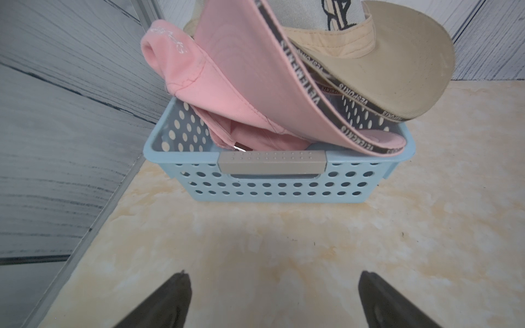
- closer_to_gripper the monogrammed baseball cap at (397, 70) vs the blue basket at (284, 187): the blue basket
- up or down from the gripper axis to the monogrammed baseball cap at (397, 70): up
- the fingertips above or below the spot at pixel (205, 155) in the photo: below
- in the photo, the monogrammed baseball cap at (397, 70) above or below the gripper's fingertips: above
